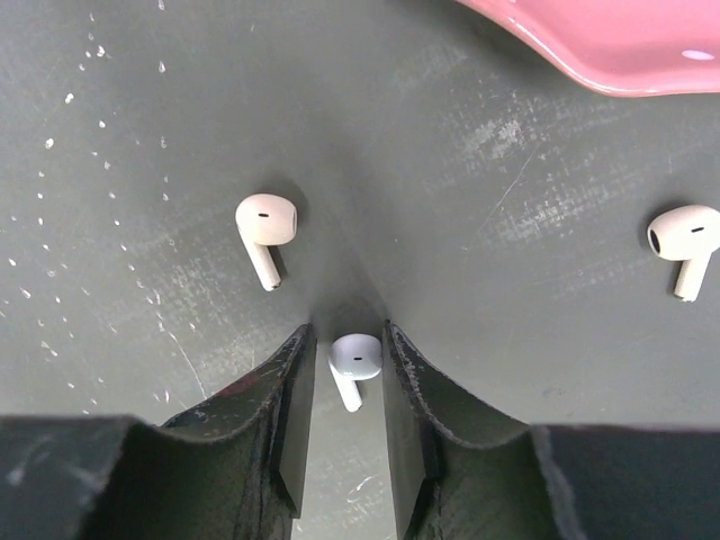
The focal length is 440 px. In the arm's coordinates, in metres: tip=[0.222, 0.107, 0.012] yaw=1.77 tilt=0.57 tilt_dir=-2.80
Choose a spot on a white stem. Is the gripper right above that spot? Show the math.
White stem: pixel (693, 269)
Where the gripper would land: (348, 333)
Offset right in the image ≈ 0.105 m
Offset up in the image ≈ 0.027 m
Image right, in the arm's axes = (cos(yaw), sin(yaw)) = (cos(1.77), sin(1.77)) = (-0.198, 0.980)
Image up, in the arm's axes = (-sin(yaw), cos(yaw)) = (-0.980, -0.198)
Move = offset right × image right + offset up × image up = 0.105 × (-0.198, 0.980) + 0.027 × (-0.980, -0.198) = (-0.047, 0.098) m
Goal = tip + move = (0.222, 0.107) + (-0.047, 0.098) = (0.175, 0.205) m
Distance to move = √((-0.047)² + 0.098²) = 0.109 m
Lined up (within 0.02 m)? 0.109 ≥ 0.02, so no
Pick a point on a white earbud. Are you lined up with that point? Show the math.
White earbud: pixel (266, 218)
Where the gripper would land: (348, 333)
Offset right in the image ≈ -0.022 m
Offset up in the image ≈ 0.041 m
Image right, in the arm's axes = (cos(yaw), sin(yaw)) = (cos(1.77), sin(1.77)) = (-0.198, 0.980)
Image up, in the arm's axes = (-sin(yaw), cos(yaw)) = (-0.980, -0.198)
Move = offset right × image right + offset up × image up = -0.022 × (-0.198, 0.980) + 0.041 × (-0.980, -0.198) = (-0.036, -0.030) m
Goal = tip + move = (0.222, 0.107) + (-0.036, -0.030) = (0.186, 0.077) m
Distance to move = √((-0.036)² + (-0.030)²) = 0.047 m
Lined up (within 0.02 m)? 0.047 ≥ 0.02, so no
